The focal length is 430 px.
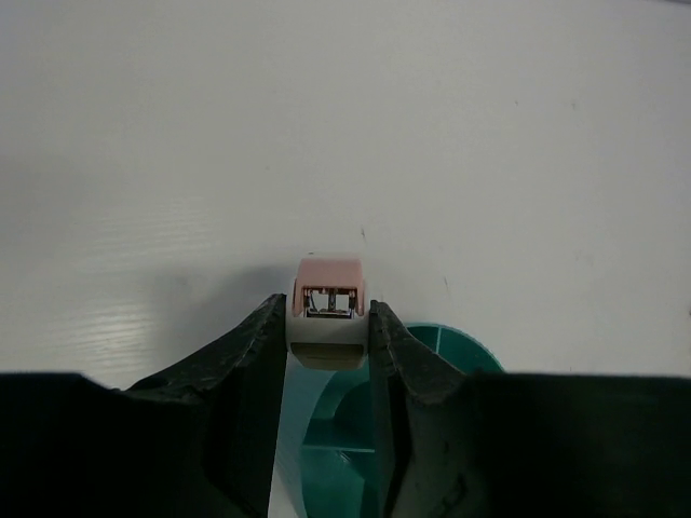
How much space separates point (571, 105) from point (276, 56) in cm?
33.3

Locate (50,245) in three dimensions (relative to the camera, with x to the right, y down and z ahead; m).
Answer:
(-0.188, -0.011, 0.268)

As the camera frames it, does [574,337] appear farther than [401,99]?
Yes

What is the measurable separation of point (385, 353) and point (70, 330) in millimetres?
249

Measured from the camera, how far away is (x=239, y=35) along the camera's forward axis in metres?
0.334

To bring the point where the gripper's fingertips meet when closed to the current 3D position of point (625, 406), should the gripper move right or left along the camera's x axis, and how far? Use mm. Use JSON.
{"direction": "right", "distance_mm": 28}

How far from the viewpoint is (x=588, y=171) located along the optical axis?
18.29 inches

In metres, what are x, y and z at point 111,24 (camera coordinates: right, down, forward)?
(-0.167, -0.171, 0.299)

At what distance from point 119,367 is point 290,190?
0.173 metres

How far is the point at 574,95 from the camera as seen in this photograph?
0.472 meters

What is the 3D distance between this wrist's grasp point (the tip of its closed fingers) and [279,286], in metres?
0.176

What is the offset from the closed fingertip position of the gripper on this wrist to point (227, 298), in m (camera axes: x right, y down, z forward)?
(-0.079, 0.009, 0.155)

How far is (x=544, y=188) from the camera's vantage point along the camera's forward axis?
0.435 m

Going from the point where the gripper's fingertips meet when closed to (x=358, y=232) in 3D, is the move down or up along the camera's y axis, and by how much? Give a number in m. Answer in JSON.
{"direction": "up", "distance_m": 0.042}

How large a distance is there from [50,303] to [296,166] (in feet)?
0.634

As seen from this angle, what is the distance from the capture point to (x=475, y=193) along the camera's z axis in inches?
15.78

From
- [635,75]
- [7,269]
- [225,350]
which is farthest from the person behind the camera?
[635,75]

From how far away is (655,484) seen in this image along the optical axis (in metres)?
0.030

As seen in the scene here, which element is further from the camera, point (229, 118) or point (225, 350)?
point (229, 118)

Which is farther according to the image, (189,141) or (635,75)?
(635,75)

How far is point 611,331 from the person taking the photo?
0.445 meters

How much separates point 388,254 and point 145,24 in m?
0.253

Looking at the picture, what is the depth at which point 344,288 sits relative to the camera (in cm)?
14.7

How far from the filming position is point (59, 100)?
28.1cm

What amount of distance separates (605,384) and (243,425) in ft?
0.180

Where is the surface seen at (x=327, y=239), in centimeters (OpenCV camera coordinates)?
(-1.4, -1.9, 33.9)

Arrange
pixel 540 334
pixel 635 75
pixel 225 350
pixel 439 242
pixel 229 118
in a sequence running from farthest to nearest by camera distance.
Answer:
pixel 635 75, pixel 540 334, pixel 439 242, pixel 229 118, pixel 225 350
